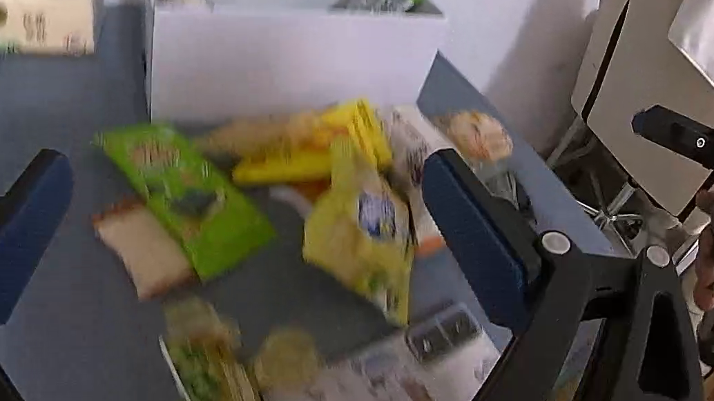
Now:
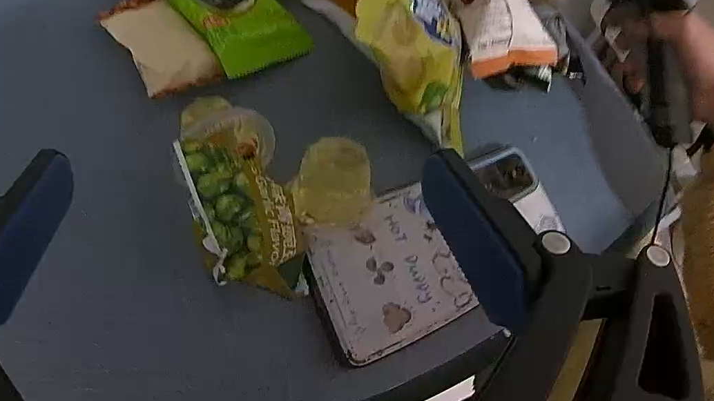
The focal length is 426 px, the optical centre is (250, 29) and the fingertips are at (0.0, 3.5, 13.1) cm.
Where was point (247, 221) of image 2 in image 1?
[216, 399]
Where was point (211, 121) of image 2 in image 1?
[188, 321]
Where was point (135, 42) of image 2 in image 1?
[124, 246]
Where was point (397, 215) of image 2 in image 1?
[344, 378]
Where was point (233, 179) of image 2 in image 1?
[205, 368]
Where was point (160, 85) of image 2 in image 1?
[147, 288]
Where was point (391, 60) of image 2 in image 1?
[337, 268]
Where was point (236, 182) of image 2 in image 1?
[207, 370]
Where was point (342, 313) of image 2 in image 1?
out of view
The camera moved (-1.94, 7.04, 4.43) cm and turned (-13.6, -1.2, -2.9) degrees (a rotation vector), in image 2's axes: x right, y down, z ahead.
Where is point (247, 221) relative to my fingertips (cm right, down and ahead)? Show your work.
Match in image 1: (216, 399)
Lens distortion: too large to triangulate
Depth ≈ 14.2 cm
Right of the camera ≈ -0.1 cm
Down from the camera ≈ 6.9 cm
From the fingertips = (right, down, depth) - fingertips = (-0.1, 6.9, 14.2) - (0.0, 3.5, 13.1) = (-0.1, 3.4, 1.1) cm
Between the fingers? no
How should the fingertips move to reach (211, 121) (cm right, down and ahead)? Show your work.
Match in image 1: (188, 321)
Lens distortion: too large to triangulate
Depth ≈ 18.2 cm
Right of the camera = (x - centre x) × depth / focal length = (211 - 250) × 18.2 / 426 = -1.7 cm
Down from the camera = (y - centre y) × depth / focal length = (121 - 29) × 18.2 / 426 = 3.9 cm
From the fingertips = (right, down, depth) - fingertips = (-1.7, 3.9, 18.2) - (0.0, 3.5, 13.1) = (-1.7, 0.4, 5.1) cm
Between the fingers? no
